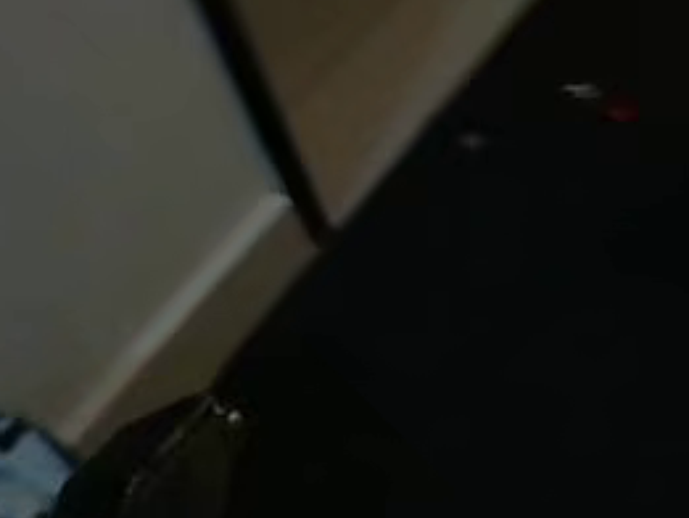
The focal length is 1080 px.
Prompt: At what distance from the camera does point (106, 455) appear?
A: 16 cm
B: 46 cm
C: 27 cm
D: 10 cm
Response: D

Prompt: How far away from the viewer does point (83, 210) sit?
A: 139 cm
B: 93 cm
C: 62 cm
D: 209 cm
Response: B

Prompt: Check the photo: how much farther is point (326, 223) than point (634, 495)?
A: 27 cm
B: 13 cm
C: 3 cm
D: 6 cm
Response: A

Prompt: Which is the more faraway one, point (228, 38) or point (183, 442)?
A: point (228, 38)
B: point (183, 442)
Response: A

Prompt: How far does point (43, 281) lie from the point of view of this shot?
A: 65 cm
B: 187 cm
C: 92 cm
D: 131 cm
Response: C

Prompt: Give an estimate of the distance between point (106, 455) and point (634, 495).
A: 45 cm
B: 86 cm
Response: B

Prompt: Report the point-to-point distance between point (228, 38) and point (43, 281).
A: 27 cm
B: 13 cm
Response: A

